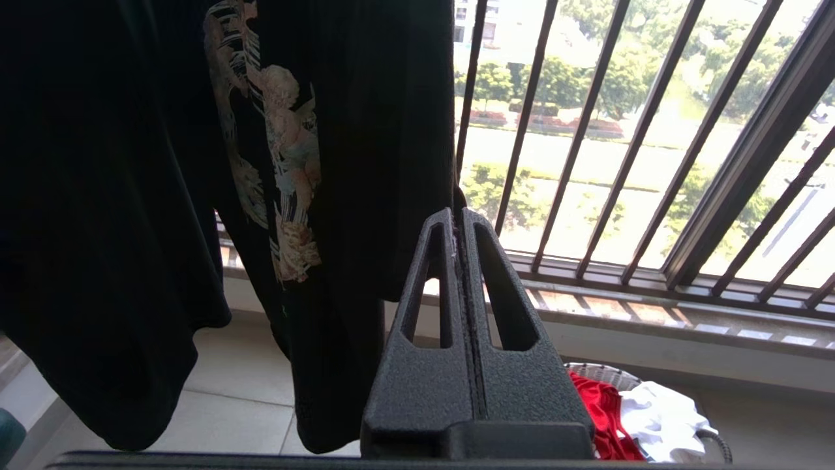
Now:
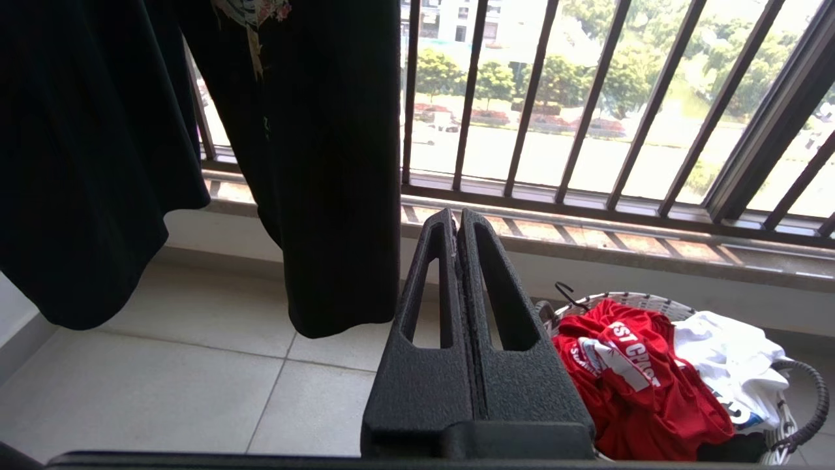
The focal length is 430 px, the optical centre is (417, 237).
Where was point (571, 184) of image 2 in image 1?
[547, 249]
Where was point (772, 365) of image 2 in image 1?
[696, 434]
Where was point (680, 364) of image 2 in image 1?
[620, 435]
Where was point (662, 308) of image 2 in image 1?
[614, 377]
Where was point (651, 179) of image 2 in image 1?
[615, 249]
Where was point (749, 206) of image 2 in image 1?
[702, 270]
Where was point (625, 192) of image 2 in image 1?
[594, 256]
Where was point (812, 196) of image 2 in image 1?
[753, 266]
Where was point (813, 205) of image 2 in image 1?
[754, 273]
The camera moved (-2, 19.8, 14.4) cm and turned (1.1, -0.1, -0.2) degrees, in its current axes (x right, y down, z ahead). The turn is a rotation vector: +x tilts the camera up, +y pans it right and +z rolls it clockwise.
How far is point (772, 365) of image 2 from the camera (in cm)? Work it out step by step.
In image 1: (696, 434)
Lens distortion: small
With the camera's turn undone = (696, 434) rotated by (-1.1, 0.1, 0.2) degrees = (699, 445)
Parallax in y = 445 - 365 = 80 px
Pixels from centre = 445 - 237 = 208 px
Depth = (focal length * move down - pixels from centre * move ahead) / parallax = (430 * 19.8 - 208 * 14.4) / 80 = (8514 - 2995.2) / 80 = 5518.8 / 80 = 69.0 cm
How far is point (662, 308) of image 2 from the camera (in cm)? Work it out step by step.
In image 1: (614, 377)
Lens distortion: small
With the camera's turn undone = (614, 377) rotated by (-1.1, 0.1, 0.2) degrees = (616, 387)
Parallax in y = 387 - 308 = 79 px
Pixels from centre = 387 - 237 = 150 px
Depth = (focal length * move down - pixels from centre * move ahead) / parallax = (430 * 19.8 - 150 * 14.4) / 79 = (8514 - 2160) / 79 = 6354 / 79 = 80.4 cm
